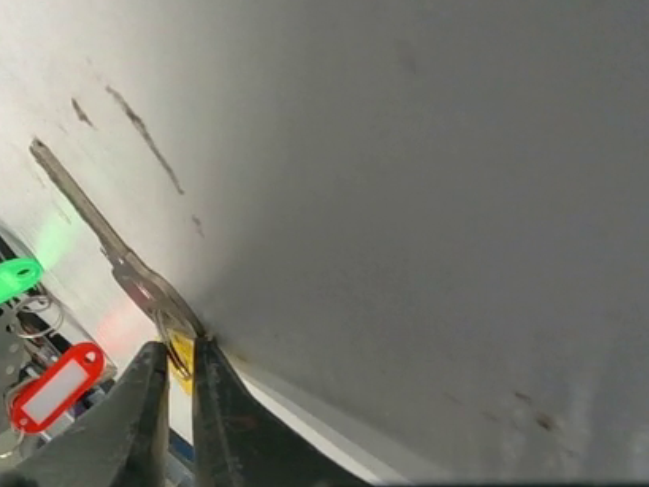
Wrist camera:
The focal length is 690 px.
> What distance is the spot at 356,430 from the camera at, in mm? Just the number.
122
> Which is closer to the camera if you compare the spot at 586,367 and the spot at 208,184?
spot at 586,367
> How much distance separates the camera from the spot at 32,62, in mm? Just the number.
102
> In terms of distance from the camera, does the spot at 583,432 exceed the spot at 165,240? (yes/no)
no
